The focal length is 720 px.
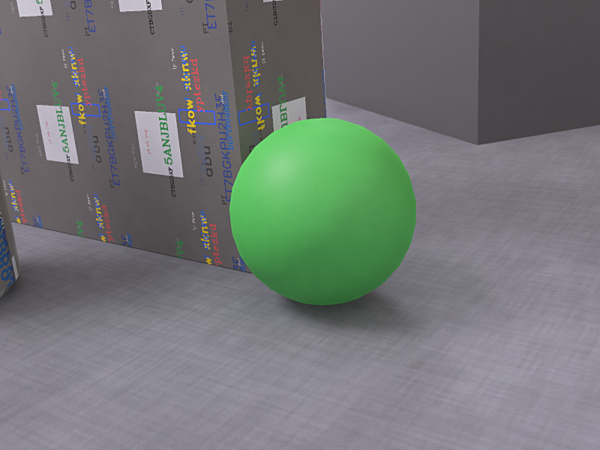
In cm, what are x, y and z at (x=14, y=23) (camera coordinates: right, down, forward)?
(-13.2, -9.3, 33.2)

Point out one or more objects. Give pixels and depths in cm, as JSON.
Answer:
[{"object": "ball", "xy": [322, 211], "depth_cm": 22.4}]

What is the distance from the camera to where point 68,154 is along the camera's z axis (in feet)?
1.111

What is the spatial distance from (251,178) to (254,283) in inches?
2.42

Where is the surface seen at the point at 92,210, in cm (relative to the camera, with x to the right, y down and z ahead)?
(-9.9, -0.7, 34.1)

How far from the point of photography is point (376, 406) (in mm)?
198

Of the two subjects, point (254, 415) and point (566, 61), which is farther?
point (566, 61)

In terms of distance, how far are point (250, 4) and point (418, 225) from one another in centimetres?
13.0

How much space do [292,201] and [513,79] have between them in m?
0.299

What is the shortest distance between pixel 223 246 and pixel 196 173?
3.2cm

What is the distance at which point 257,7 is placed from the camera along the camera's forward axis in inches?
10.78

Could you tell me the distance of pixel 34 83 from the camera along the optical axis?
0.337 meters

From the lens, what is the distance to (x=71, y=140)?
0.334 metres

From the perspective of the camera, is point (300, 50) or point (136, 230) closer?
point (300, 50)

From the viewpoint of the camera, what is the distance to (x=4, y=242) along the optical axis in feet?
0.926

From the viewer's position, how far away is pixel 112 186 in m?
0.327

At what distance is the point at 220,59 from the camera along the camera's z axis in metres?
0.268

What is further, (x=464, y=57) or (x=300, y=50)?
(x=464, y=57)
